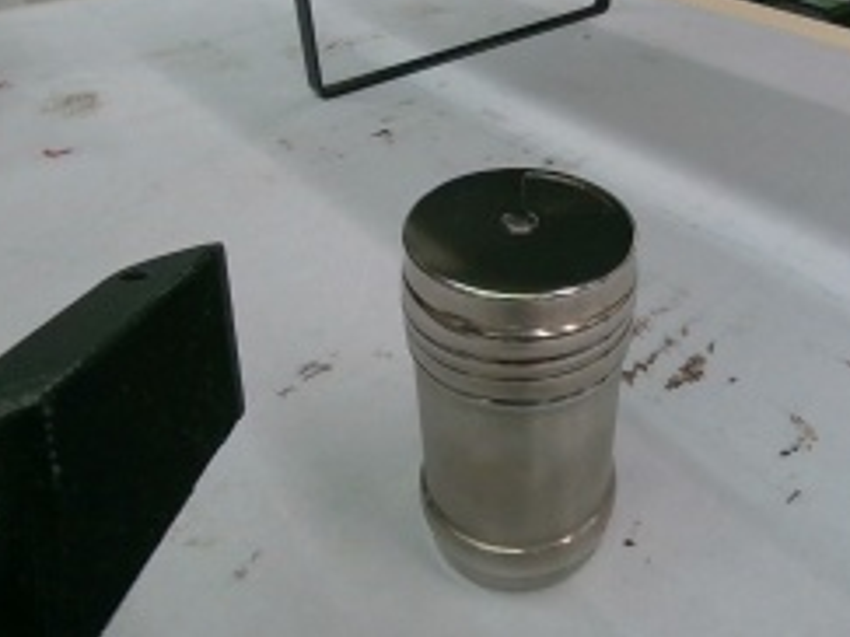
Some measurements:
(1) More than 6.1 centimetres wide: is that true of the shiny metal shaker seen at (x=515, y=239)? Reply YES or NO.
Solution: NO
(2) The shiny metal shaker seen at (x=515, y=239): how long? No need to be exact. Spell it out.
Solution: Eight centimetres
